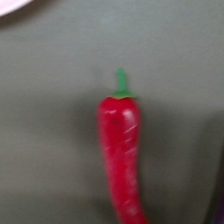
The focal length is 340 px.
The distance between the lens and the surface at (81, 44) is 263 millimetres.
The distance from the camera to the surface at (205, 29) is 262 millimetres.
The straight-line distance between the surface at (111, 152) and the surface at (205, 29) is 116 millimetres.
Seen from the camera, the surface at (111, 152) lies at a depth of 256 millimetres.
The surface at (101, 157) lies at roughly 279 millimetres from the camera.
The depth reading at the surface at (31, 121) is 273 millimetres.
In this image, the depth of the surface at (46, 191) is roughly 284 millimetres.
